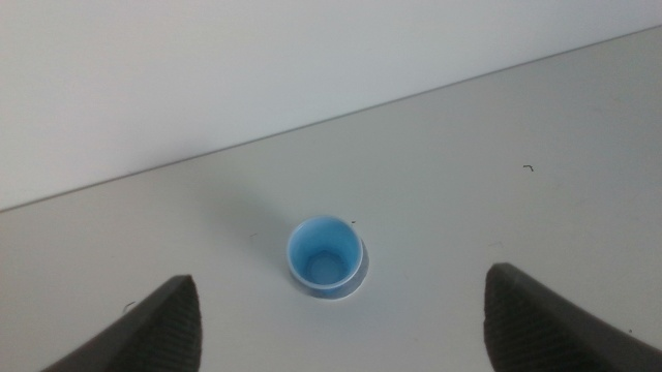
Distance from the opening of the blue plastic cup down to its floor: 72 millimeters
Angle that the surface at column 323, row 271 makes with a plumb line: 86°
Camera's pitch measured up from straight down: 27°
